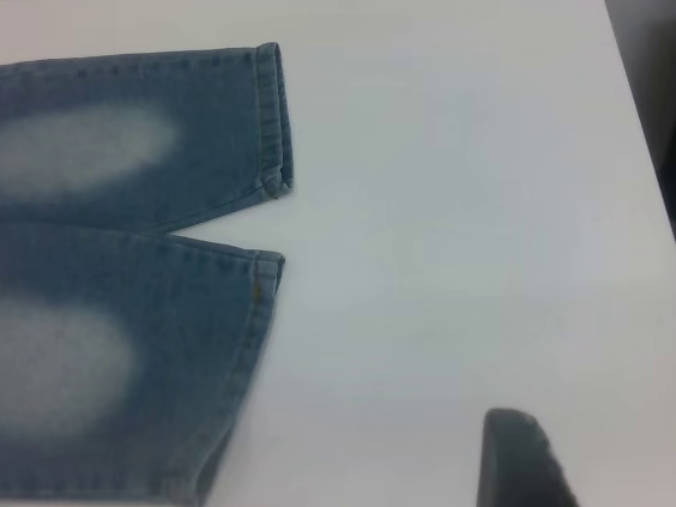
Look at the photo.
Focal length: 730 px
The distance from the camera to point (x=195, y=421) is 0.458 m.
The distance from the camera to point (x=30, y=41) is 0.714 m.
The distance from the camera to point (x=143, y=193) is 0.583 m.
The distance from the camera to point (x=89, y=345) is 0.500 m.
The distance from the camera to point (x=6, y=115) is 0.653 m.
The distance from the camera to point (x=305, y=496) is 0.427 m.
